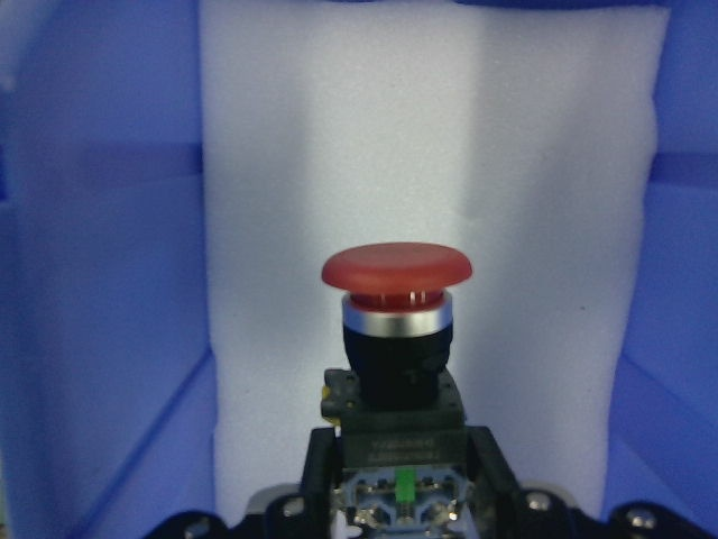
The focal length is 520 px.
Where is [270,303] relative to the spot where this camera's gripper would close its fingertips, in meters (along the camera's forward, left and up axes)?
(0.066, 0.052, 0.044)

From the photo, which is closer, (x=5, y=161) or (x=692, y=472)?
(x=5, y=161)

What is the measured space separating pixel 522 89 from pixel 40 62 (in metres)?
0.168

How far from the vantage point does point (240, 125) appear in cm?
20.9

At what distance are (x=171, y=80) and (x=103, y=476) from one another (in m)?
0.126

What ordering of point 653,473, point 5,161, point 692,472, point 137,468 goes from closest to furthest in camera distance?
1. point 5,161
2. point 137,468
3. point 692,472
4. point 653,473

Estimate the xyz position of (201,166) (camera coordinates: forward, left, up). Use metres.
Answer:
(0.210, 0.067, 0.040)

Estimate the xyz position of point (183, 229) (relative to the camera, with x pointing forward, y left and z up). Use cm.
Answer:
(19.4, 6.8, 1.4)

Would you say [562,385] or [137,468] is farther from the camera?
[562,385]

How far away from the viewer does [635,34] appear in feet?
0.668

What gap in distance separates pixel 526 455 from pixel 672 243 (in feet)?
0.380

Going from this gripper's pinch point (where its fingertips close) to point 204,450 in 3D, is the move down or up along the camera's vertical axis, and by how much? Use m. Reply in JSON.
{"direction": "down", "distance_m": 0.021}

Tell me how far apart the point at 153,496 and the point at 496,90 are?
19.5 cm

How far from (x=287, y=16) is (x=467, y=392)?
17.6 centimetres

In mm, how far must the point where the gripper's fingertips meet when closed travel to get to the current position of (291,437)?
95

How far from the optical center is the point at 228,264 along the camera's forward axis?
8.72 inches

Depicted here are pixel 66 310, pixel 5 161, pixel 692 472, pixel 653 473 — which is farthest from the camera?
pixel 653 473

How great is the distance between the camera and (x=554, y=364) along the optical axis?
0.235 m

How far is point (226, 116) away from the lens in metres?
0.208

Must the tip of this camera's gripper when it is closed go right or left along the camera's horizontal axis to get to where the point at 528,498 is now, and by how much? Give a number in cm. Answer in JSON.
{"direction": "right", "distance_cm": 2.5}

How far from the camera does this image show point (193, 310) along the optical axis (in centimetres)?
20.7

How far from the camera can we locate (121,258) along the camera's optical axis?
0.480ft

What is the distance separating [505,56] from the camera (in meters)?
0.205

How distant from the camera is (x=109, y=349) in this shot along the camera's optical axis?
0.142 metres

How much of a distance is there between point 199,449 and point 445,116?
172 millimetres

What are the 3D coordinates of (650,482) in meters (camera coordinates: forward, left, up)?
(0.214, -0.118, -0.090)

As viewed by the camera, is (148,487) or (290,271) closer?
(148,487)
